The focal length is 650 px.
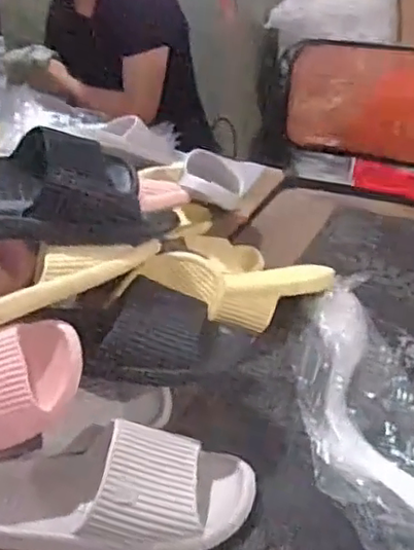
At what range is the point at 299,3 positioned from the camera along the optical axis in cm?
265.1

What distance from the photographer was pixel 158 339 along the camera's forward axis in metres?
0.64

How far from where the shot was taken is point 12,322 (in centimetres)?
62.0

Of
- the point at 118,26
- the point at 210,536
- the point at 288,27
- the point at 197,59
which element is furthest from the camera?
the point at 288,27

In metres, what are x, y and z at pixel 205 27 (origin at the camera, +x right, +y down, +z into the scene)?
(-0.010, -0.840, 2.224)

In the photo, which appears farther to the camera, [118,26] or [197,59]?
[197,59]

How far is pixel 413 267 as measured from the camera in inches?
38.38

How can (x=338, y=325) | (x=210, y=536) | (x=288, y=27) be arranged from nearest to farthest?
(x=210, y=536) → (x=338, y=325) → (x=288, y=27)

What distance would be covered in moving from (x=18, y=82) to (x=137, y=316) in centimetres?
103.7

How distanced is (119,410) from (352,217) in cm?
56.7

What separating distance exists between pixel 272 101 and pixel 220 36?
14.58 inches

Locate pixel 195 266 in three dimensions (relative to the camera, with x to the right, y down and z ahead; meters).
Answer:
(-0.015, -0.009, 0.735)

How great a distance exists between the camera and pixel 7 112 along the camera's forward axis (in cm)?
133.1

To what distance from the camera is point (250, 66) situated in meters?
2.42

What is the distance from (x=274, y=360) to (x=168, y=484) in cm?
25.9

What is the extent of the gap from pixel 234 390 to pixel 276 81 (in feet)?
6.38

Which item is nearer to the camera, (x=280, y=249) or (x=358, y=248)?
(x=358, y=248)

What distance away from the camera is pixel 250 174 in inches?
49.17

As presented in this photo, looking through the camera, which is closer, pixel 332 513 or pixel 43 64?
pixel 332 513

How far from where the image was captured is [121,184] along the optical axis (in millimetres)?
806

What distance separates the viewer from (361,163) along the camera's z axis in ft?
7.70

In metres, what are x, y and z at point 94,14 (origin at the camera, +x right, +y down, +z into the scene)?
(-0.256, -0.586, 1.458)

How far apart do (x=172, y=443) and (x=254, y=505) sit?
9.8 centimetres
